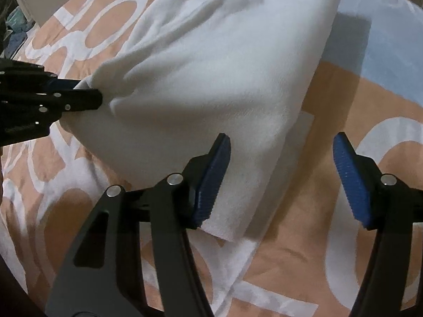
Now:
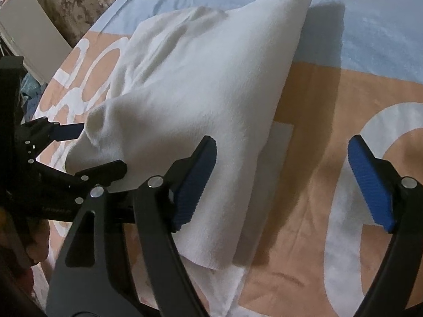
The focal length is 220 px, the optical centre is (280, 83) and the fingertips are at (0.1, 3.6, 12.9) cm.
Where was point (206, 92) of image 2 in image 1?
[243, 69]
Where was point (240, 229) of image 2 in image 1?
[258, 203]
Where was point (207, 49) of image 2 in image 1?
[243, 28]
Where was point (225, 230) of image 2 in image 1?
[245, 200]
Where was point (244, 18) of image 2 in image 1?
[283, 7]
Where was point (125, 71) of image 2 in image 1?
[151, 26]
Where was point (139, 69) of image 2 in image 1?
[167, 28]
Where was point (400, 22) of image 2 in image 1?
[410, 49]
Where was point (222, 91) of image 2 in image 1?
[259, 71]
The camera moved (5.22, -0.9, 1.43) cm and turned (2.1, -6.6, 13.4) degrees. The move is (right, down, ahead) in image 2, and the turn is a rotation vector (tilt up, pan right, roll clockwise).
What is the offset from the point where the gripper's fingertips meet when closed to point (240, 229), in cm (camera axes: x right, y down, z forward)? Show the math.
Match in image 1: (258, 203)
Lens distortion: too large to triangulate
Depth by eye ~ 13.0 cm
Right of the camera ~ -2.8 cm
Down from the camera ~ 10.5 cm
From the fingertips = (right, down, depth) - fingertips = (-2.8, 10.5, 13.0) - (0.1, 3.6, 12.9) = (-2.9, 6.9, 0.1) cm
Is that point where the fingertips would close? no
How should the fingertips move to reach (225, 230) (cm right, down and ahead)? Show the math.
Match in image 1: (245, 200)
Lens distortion: too large to triangulate
Depth by eye ~ 11.5 cm
Right of the camera ~ -3.5 cm
Down from the camera ~ 9.5 cm
From the fingertips = (right, down, depth) - fingertips = (-3.5, 9.5, 11.5) - (0.1, 3.6, 12.9) = (-3.6, 5.9, -1.4) cm
Is that point where the fingertips would close? no
